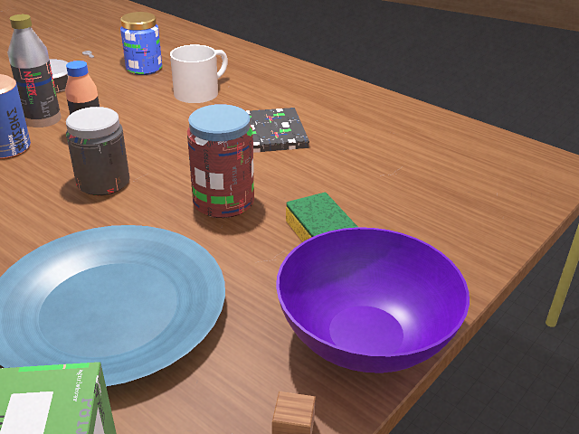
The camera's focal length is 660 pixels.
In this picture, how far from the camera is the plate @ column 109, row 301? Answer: 748 millimeters
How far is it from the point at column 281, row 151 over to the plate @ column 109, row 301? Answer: 401 millimeters
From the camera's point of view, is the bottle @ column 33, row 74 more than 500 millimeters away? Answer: yep
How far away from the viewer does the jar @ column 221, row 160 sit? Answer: 831 millimeters
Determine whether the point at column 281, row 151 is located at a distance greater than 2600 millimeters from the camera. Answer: nope
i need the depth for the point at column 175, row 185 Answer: 953 millimeters
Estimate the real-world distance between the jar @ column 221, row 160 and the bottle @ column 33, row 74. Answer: 408 millimeters
